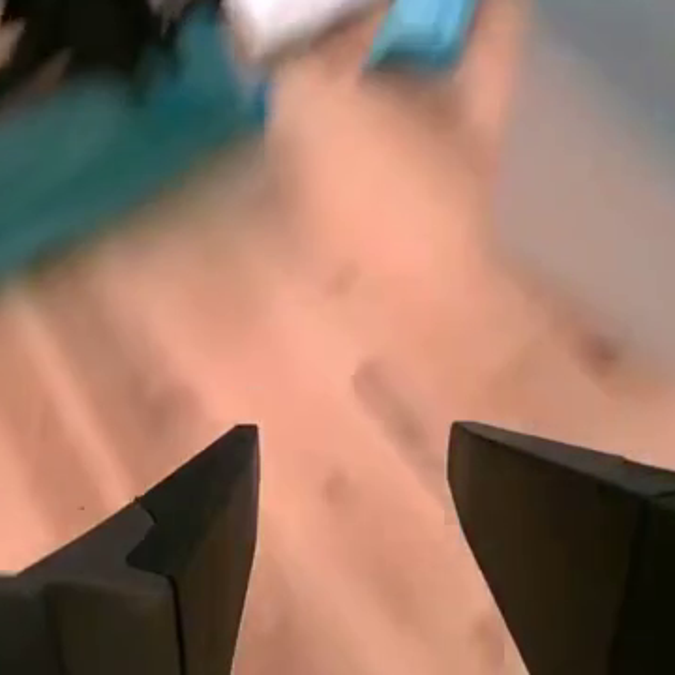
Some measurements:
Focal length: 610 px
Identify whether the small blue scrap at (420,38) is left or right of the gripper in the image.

right

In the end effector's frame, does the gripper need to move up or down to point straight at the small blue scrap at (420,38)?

up

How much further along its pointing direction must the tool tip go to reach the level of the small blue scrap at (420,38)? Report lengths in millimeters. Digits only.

406

